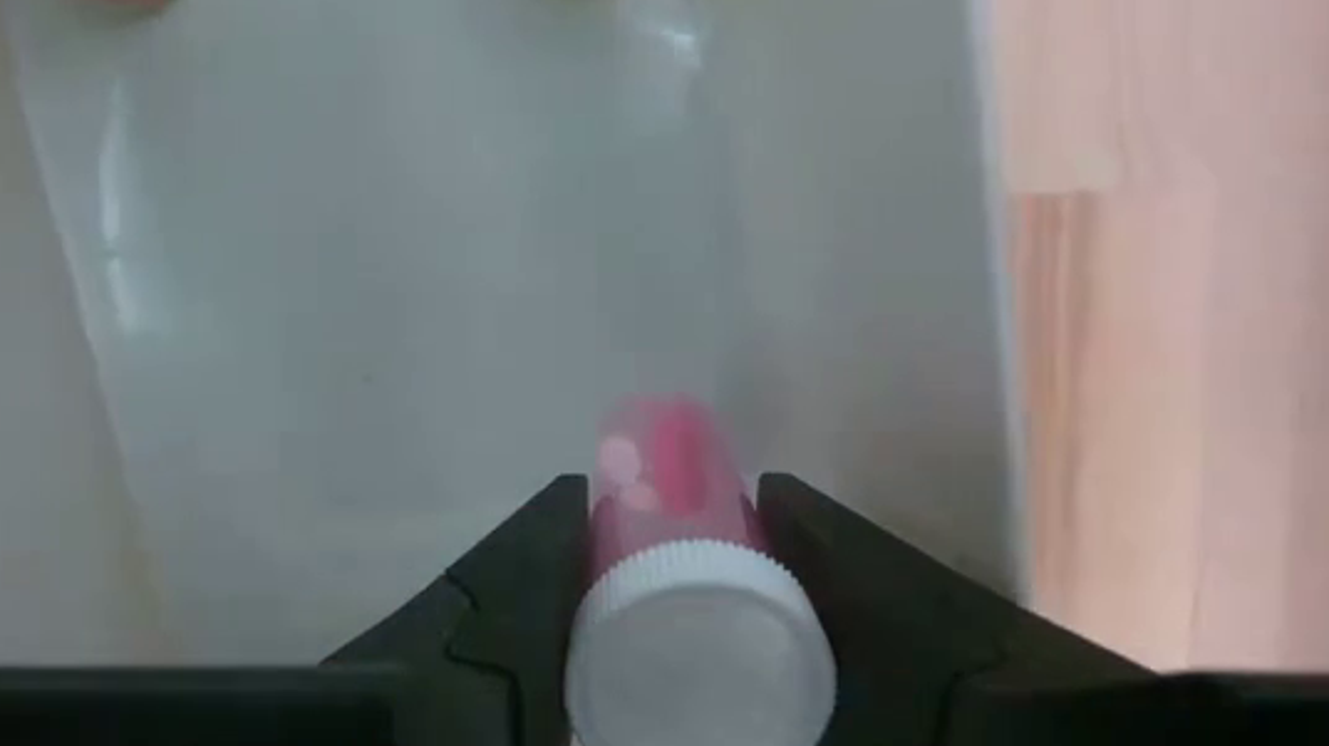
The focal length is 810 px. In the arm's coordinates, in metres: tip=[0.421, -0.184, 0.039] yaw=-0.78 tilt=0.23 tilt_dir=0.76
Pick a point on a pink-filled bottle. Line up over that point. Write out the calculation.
Pink-filled bottle: at (693, 643)
Where the gripper would land: (674, 503)
Offset right in the picture ≈ -0.002 m
Offset up in the picture ≈ -0.002 m
Picture right, in the arm's axes = (cos(yaw), sin(yaw)) = (cos(-0.78), sin(-0.78)) = (0.711, -0.703)
Picture up, in the arm's axes = (-sin(yaw), cos(yaw)) = (0.703, 0.711)
Move = offset right × picture right + offset up × picture up = -0.002 × (0.711, -0.703) + (-0.002) × (0.703, 0.711) = (-0.003, 0.000) m
Target = tip + move = (0.421, -0.184) + (-0.003, 0.000) = (0.418, -0.184) m
Distance to move = √((-0.003)² + 0.000²) = 0.003 m
Lined up to begin with (within 0.02 m)? 0.003 < 0.02, so yes
